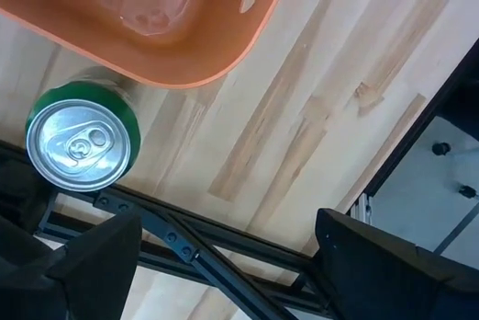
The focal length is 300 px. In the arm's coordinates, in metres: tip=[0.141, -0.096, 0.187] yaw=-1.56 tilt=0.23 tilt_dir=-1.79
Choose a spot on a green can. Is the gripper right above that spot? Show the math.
Green can: pixel (82, 128)
Spot straight below the gripper: (169, 111)
Gap right in the image: about -0.060 m
Gap up in the image: about 0.019 m, after correcting for the viewing angle (in raw pixels, the point is below the landing spot)
Image right, in the arm's axes = (cos(yaw), sin(yaw)) = (cos(-1.56), sin(-1.56)) = (0.011, -1.000)
Image up, in the arm's axes = (-sin(yaw), cos(yaw)) = (1.000, 0.011)
Move = gap right * image right + gap up * image up = -0.060 * (0.011, -1.000) + 0.019 * (1.000, 0.011) = (0.018, 0.060) m
New position = tip + move = (0.141, -0.096) + (0.018, 0.060) = (0.159, -0.036) m
Distance to move = sqrt(0.018^2 + 0.060^2) = 0.063 m
Lined up (within 0.02 m)? 0.063 >= 0.02, so no
